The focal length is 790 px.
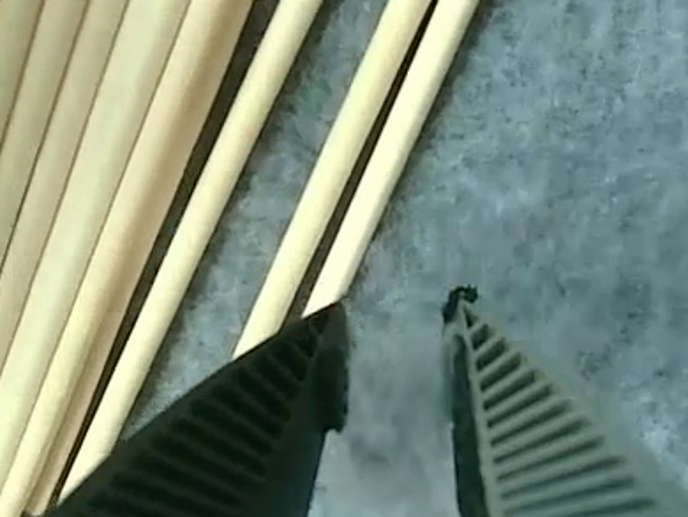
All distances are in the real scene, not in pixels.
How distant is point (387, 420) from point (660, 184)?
0.227 ft

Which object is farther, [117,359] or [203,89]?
[117,359]

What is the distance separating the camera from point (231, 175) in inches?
5.39

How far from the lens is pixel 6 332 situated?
0.156 m

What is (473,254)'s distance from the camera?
0.141 metres

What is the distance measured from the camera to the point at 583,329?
146mm

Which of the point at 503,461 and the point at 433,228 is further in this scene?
the point at 433,228

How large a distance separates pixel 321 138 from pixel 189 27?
0.092ft

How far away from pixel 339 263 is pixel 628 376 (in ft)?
0.192

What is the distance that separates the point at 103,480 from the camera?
93 millimetres

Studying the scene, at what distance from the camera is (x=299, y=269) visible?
5.68 inches

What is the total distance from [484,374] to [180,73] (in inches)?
2.66

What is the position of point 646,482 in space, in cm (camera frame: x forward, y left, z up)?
(8.6, -3.2, -2.4)

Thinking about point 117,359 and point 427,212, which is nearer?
point 427,212

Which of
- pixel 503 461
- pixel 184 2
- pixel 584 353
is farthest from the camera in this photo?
pixel 584 353

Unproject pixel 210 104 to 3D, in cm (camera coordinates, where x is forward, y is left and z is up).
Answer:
(13.3, 2.2, 2.6)

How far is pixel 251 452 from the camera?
0.100 m

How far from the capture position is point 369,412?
16.0 centimetres

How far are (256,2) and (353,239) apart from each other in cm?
4.3

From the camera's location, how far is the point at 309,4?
0.400 ft

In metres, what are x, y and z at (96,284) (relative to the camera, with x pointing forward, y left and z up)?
(0.148, 0.045, -0.005)

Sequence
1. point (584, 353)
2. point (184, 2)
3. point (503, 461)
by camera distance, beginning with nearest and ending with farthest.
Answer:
1. point (503, 461)
2. point (184, 2)
3. point (584, 353)

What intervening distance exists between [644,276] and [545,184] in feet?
0.083
